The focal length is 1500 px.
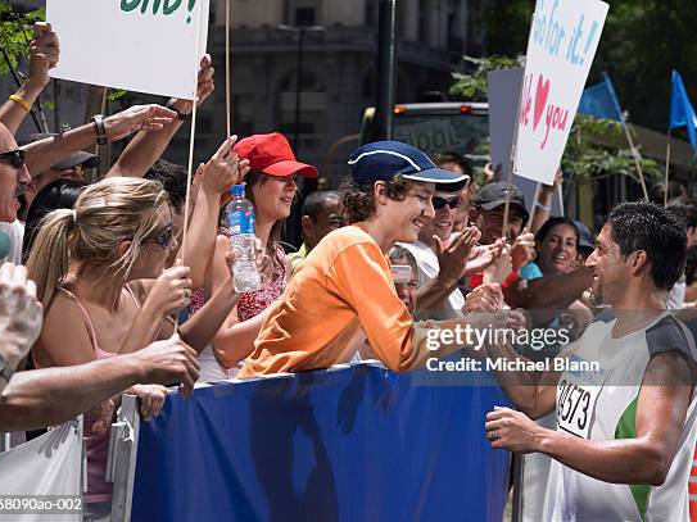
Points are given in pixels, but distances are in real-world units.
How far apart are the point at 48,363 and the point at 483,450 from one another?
2631mm

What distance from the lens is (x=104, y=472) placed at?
3901 millimetres

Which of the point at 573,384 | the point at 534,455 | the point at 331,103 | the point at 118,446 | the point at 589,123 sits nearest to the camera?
the point at 118,446

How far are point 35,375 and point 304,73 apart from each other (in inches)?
2003

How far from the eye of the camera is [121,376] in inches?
135

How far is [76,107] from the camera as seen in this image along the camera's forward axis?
12.3 meters

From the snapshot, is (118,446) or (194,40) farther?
(194,40)

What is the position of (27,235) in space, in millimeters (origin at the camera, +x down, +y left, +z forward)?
(-89, 1108, 5174)

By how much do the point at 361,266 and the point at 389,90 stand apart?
609cm

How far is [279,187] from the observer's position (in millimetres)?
6092

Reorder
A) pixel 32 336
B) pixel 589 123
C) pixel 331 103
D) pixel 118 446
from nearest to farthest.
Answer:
pixel 32 336 < pixel 118 446 < pixel 589 123 < pixel 331 103

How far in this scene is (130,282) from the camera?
5023mm

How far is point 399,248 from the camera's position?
6.68 metres

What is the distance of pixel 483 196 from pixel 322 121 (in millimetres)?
44821

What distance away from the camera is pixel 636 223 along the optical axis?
486 cm

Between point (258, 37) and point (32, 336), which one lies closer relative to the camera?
point (32, 336)

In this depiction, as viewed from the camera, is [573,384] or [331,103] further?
[331,103]

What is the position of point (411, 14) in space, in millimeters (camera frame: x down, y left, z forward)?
(-9527, -2431, 57983)

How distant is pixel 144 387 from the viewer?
392 centimetres

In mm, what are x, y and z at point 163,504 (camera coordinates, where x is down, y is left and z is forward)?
(664, 503, 4079)

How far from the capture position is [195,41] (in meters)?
5.23

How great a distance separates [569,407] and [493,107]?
18.8 ft

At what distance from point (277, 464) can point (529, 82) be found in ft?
10.1
